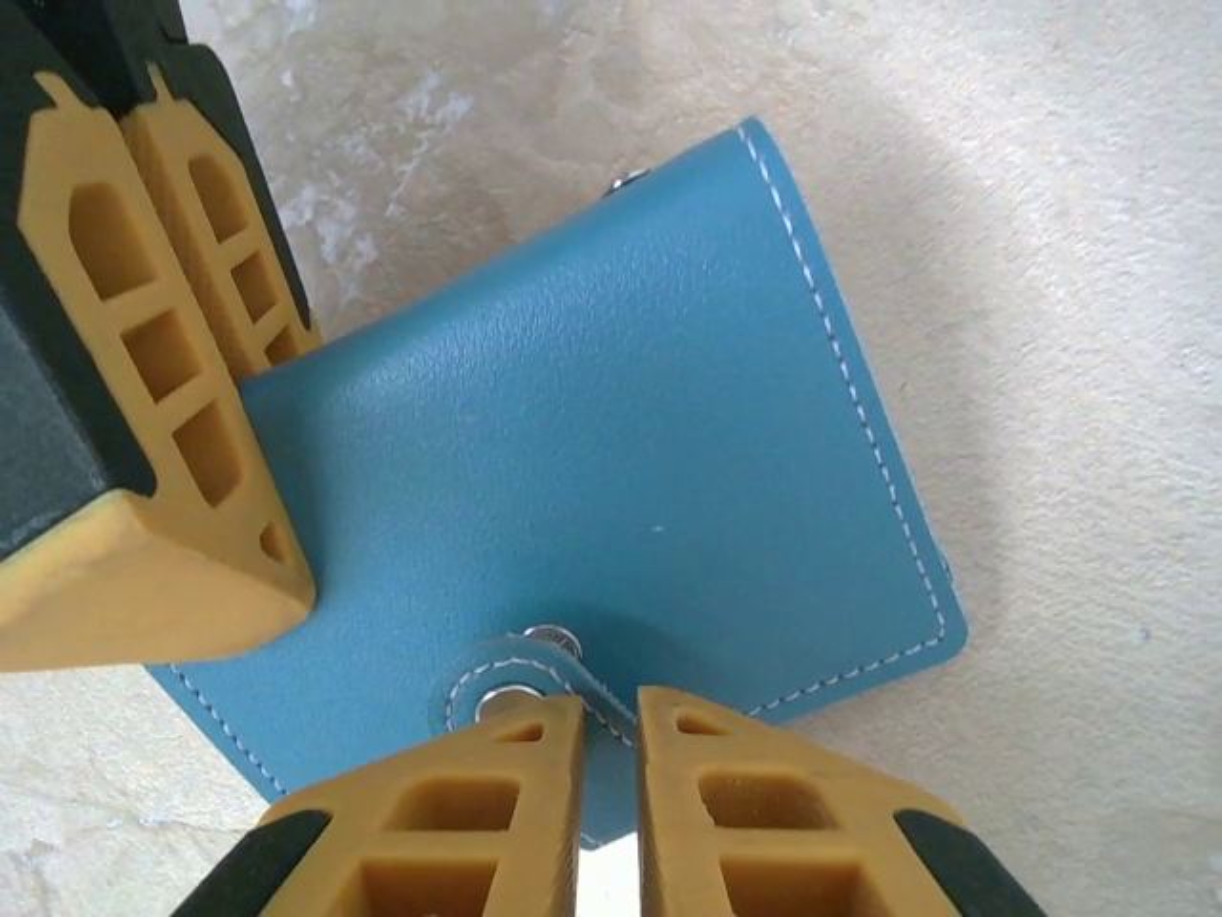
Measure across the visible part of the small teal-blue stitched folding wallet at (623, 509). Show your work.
Real span ≈ 10.2 cm
Endpoints: (204, 729), (869, 381)
Span in pixels = sqrt((869 - 204)^2 + (729 - 381)^2) = 751 px
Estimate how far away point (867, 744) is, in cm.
11.1
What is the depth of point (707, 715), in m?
0.083
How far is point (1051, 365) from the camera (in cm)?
10.8
